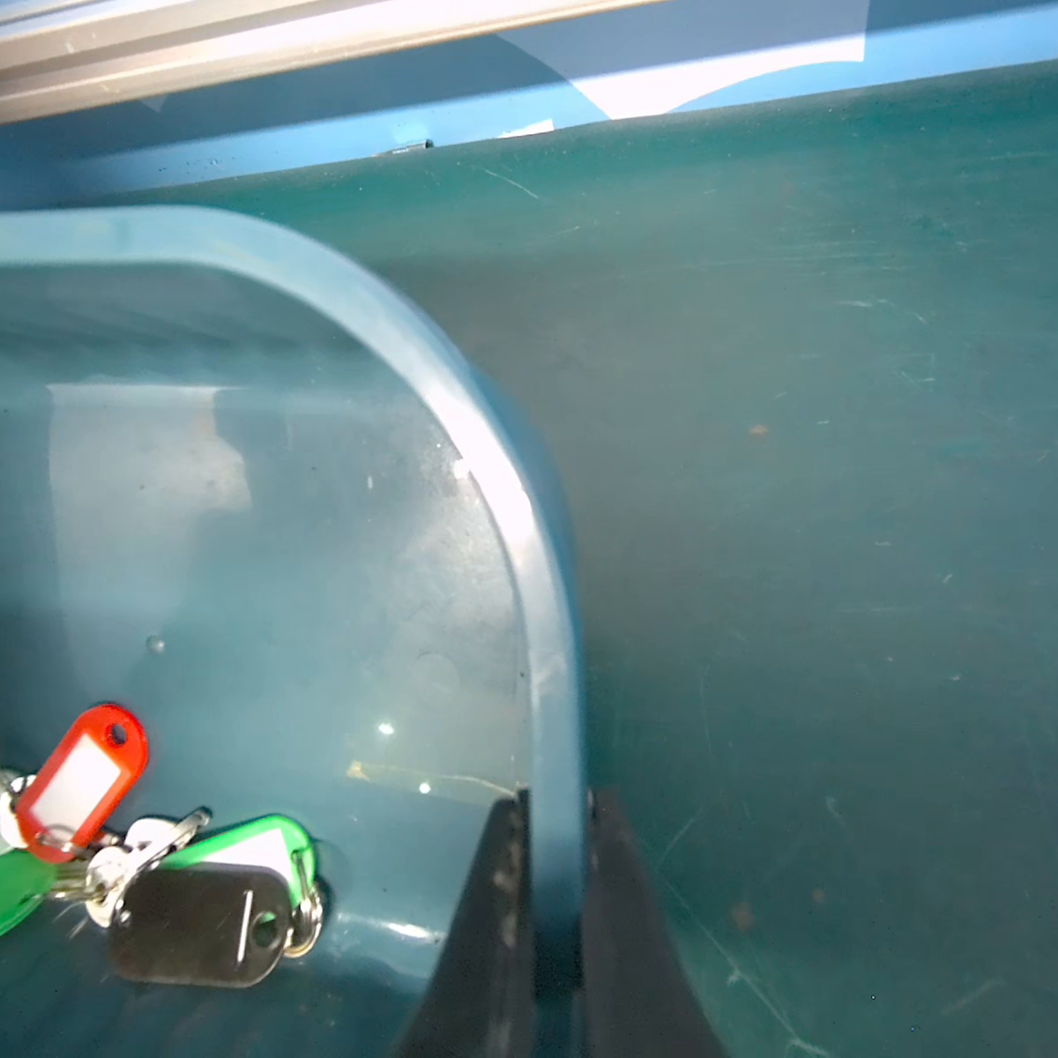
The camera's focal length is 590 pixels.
If the wrist turned the camera away from the black-tag key near <204, 920>, would it be turning right or left?
Answer:
right
Of the two upright gridlines in a rule-of-thirds overlay, which one, left or right, is closer to the orange-red fob near <98, 762>?
Answer:
left
